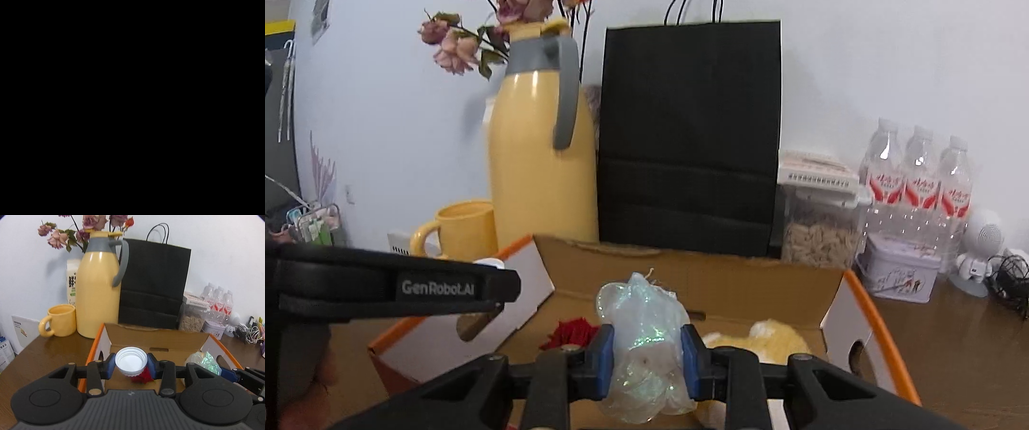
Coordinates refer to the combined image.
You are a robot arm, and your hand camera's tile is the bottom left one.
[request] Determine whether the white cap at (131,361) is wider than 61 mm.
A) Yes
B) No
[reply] B
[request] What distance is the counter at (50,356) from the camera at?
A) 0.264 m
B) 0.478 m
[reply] A
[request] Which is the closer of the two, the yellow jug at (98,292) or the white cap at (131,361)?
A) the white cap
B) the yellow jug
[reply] A
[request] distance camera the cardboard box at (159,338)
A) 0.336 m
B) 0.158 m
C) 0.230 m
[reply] A
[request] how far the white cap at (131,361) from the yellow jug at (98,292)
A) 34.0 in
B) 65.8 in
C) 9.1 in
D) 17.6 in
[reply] C
